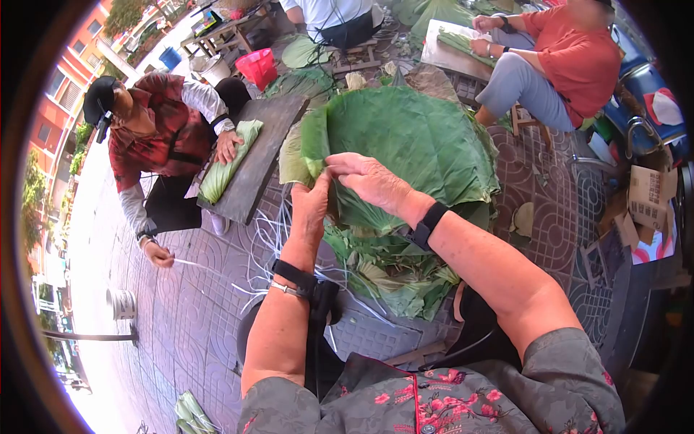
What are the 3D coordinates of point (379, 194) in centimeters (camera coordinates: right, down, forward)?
(2.9, -3.4, 30.3)

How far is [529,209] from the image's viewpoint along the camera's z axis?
739 mm

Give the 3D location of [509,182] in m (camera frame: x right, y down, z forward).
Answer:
(0.673, -0.162, 0.816)

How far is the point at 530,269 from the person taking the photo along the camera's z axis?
0.202 meters

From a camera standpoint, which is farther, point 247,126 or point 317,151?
point 247,126

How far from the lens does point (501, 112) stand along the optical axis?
62.6 cm

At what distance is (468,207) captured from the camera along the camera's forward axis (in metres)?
0.423

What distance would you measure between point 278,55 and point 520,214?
6.118 feet

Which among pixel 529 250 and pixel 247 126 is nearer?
pixel 247 126

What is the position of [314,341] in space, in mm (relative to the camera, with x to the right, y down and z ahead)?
(-70, 195, 312)

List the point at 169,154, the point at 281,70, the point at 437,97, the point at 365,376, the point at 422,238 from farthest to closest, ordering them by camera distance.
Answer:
1. the point at 281,70
2. the point at 169,154
3. the point at 437,97
4. the point at 365,376
5. the point at 422,238

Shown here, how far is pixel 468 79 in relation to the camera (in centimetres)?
99.6

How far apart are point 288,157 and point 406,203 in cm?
24.1

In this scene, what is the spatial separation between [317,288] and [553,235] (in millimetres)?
1034

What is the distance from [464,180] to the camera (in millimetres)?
366

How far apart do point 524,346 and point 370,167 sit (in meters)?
0.316

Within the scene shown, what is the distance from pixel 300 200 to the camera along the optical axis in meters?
0.335

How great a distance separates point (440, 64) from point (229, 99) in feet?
2.664

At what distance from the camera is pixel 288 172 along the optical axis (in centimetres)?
37.5

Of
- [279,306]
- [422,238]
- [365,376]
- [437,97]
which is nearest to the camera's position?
[279,306]

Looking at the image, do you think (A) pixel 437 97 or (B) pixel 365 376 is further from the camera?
(A) pixel 437 97

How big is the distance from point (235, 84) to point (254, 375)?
35.88 inches

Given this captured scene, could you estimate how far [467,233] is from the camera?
9.96 inches
